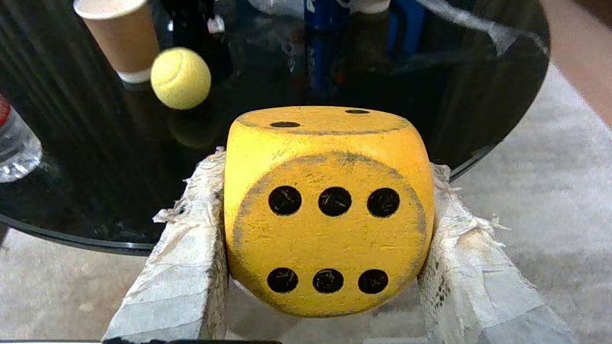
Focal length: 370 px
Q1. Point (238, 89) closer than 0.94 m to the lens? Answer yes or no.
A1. Yes.

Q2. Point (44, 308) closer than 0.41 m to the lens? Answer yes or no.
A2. No.

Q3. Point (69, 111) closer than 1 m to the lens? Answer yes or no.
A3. Yes.

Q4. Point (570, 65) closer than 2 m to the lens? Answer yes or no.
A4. Yes.

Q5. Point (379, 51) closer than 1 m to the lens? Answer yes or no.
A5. Yes.

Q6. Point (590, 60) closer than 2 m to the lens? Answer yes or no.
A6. Yes.

